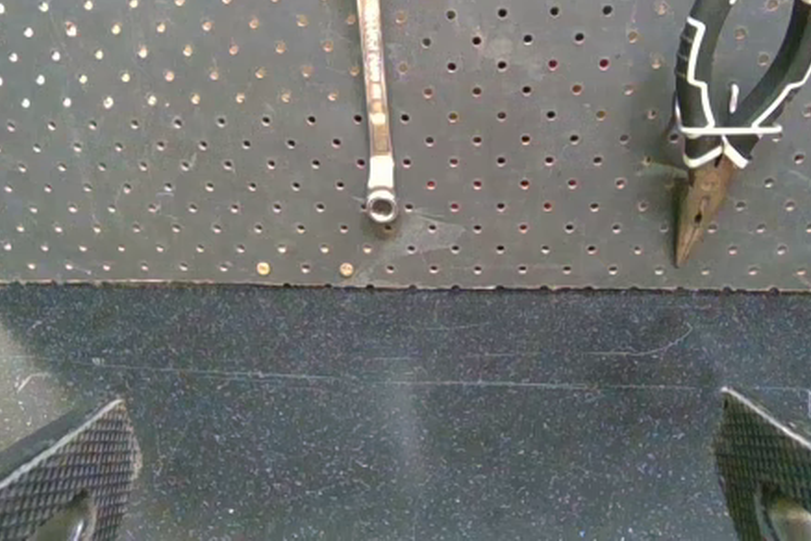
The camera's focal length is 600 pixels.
Operator: Which is the shorter reach from the fingertips, the black perforated pegboard @ [115, 12] or the pliers @ [724, 123]?
Robot: pliers
Operator: the chrome wrench @ [378, 186] less than 23 in from the end effector fingertips
Write 1 for yes and 0 for no.
Robot: 1
